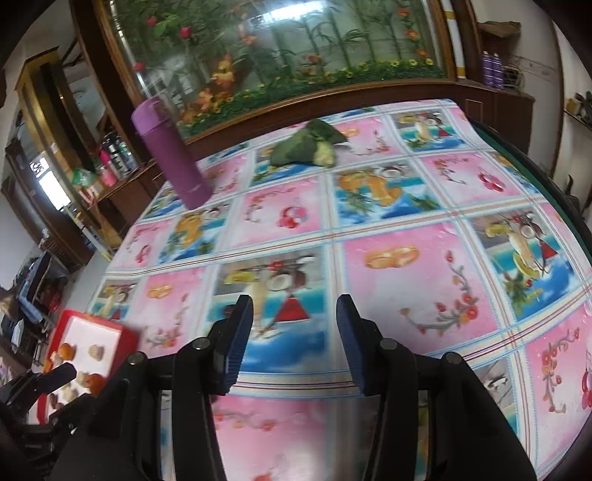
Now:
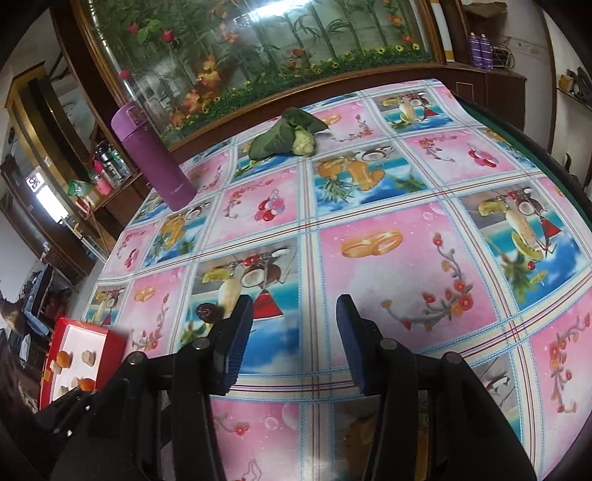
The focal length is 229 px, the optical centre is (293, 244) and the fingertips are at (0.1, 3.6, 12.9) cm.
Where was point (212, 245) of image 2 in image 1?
[234, 247]
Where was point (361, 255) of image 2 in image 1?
[383, 267]
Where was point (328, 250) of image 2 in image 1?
[352, 260]
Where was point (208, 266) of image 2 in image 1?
[230, 268]
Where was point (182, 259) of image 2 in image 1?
[201, 259]
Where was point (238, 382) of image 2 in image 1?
[265, 381]
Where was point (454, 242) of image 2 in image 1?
[463, 259]
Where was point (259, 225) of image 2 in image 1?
[283, 232]
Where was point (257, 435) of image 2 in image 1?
[284, 431]
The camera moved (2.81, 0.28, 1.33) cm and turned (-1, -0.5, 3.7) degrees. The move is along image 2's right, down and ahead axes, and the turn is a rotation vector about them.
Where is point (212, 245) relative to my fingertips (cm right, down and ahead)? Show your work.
Same point in image 1: (234, 247)
Lens distortion: too large to triangulate
Depth by eye ~ 27.0 cm
Right of the camera ~ -10.0 cm
Down from the camera ~ 0.1 cm
From the fingertips = (right, down, depth) - fingertips = (-10.0, 0.1, 27.0) - (0.1, 3.6, 12.9) = (-10.1, -3.5, 14.1) cm
Would the fingertips close on that exact spot? no
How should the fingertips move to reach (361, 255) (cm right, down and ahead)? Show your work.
Same point in image 1: (383, 267)
Lens distortion: too large to triangulate
Depth by eye ~ 18.3 cm
Right of the camera ~ 5.7 cm
Down from the camera ~ 1.0 cm
From the fingertips = (right, down, depth) - fingertips = (5.7, 1.0, 18.3) - (0.1, 3.6, 12.9) = (5.6, -2.6, 5.4) cm
Would the fingertips close on that exact spot? no
